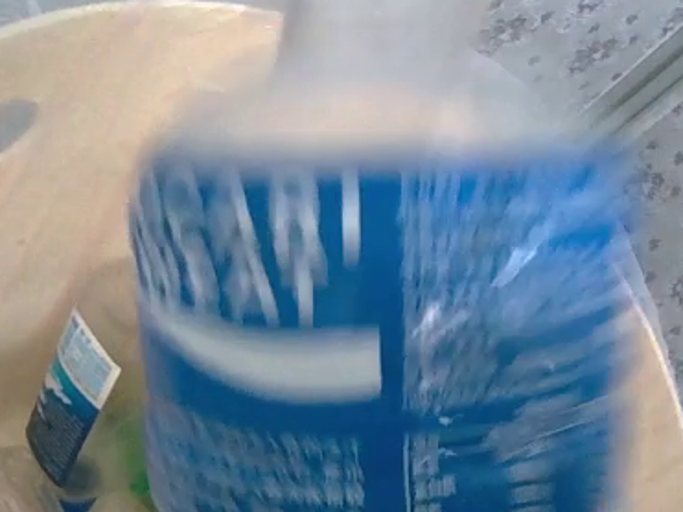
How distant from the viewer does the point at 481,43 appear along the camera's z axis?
1.881ft

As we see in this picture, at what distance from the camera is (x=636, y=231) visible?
2.345ft

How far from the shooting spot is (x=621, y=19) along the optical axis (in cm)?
59.7

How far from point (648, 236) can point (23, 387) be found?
579 millimetres

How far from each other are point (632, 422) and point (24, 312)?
0.260 metres

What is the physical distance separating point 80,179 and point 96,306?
0.093 meters

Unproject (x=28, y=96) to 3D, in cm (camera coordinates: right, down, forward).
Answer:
(-8.8, -4.5, 21.6)

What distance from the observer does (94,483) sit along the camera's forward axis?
1.221 ft

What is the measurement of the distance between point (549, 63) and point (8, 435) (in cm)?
50.3

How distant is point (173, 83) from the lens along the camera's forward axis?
10.00 inches

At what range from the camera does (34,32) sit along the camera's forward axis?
7.79 inches

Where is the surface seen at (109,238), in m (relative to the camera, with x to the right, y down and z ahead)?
(-0.099, -0.007, 0.323)

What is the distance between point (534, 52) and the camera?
0.604m

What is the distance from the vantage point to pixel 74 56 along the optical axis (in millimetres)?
217

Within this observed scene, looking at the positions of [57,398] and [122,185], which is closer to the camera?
[122,185]

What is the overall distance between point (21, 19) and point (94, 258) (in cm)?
15.1

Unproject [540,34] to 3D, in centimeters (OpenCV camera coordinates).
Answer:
(16.2, -17.9, 58.5)

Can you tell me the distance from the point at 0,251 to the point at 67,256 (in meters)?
0.042

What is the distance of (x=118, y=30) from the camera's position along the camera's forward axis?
22.0 centimetres
